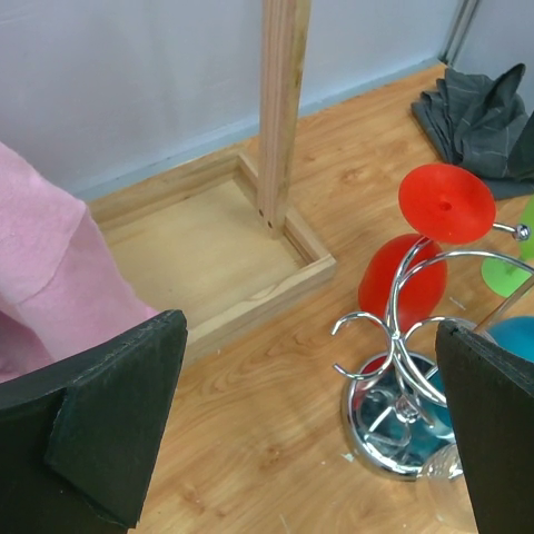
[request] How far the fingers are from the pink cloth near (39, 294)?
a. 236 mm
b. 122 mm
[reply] b.
